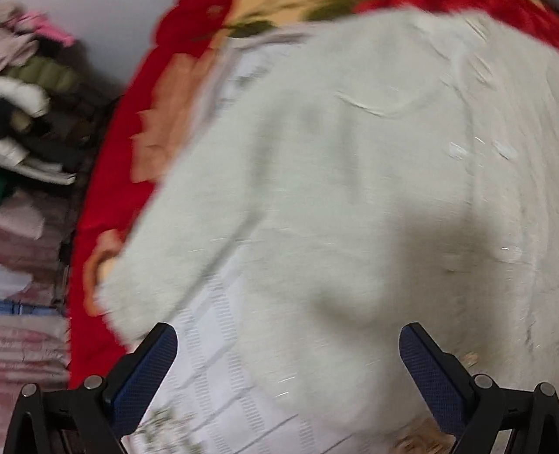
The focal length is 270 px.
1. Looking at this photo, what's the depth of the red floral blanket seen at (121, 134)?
0.455 m
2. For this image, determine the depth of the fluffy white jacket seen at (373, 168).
0.238 m
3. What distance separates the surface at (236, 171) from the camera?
0.303 m
